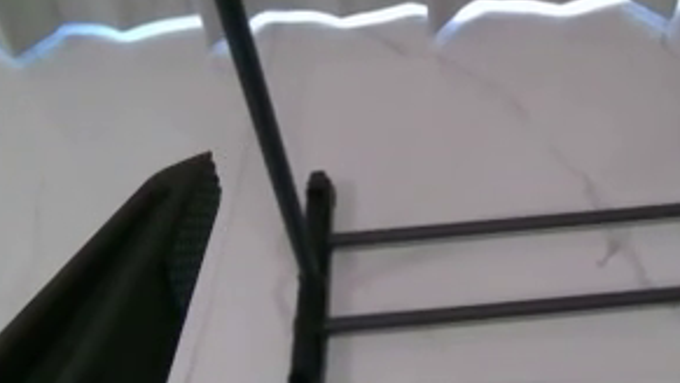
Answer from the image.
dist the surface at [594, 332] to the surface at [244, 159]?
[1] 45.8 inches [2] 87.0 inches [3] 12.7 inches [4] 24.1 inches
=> 4
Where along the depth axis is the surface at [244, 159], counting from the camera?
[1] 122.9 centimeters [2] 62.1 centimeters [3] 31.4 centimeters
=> 1
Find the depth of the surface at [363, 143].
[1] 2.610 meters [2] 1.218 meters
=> 2
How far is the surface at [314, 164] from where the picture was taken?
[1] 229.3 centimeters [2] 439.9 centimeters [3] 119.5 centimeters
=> 3
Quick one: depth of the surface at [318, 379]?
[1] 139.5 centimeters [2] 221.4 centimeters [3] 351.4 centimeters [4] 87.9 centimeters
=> 4
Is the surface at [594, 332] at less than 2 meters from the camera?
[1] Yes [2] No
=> 1
